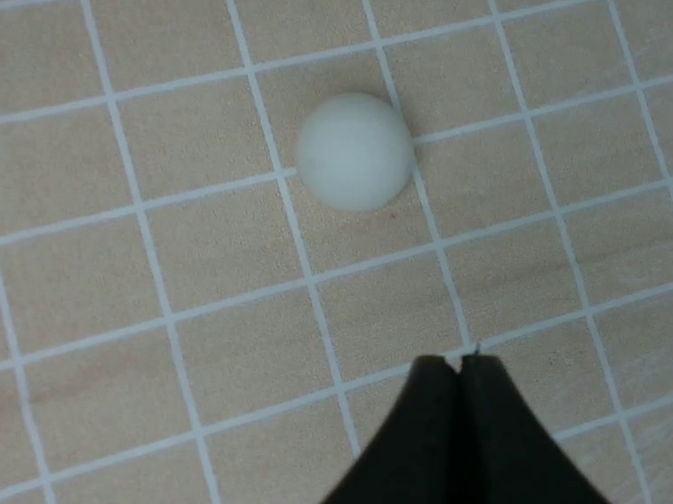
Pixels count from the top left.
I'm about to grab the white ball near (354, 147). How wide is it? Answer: 3.8 cm.
